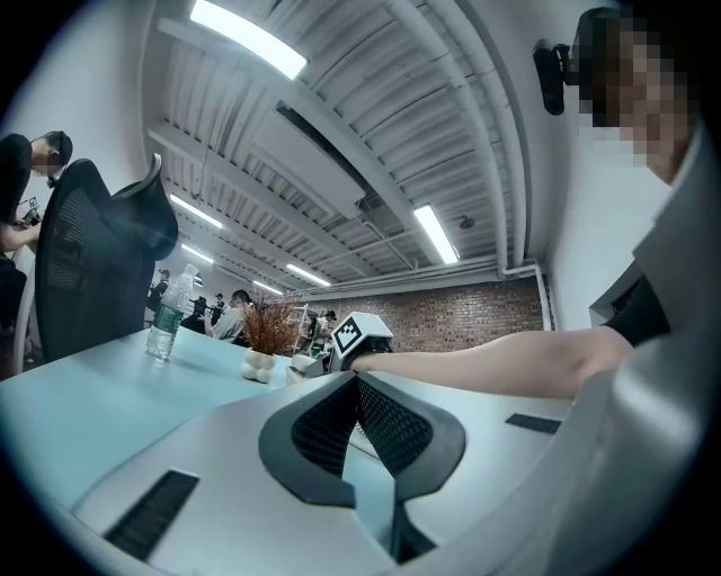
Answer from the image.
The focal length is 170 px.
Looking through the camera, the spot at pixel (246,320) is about 0.40 m away.
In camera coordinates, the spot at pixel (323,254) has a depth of 4.05 m.
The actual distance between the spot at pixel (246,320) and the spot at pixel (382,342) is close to 0.36 m.
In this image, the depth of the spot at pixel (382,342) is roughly 0.29 m.
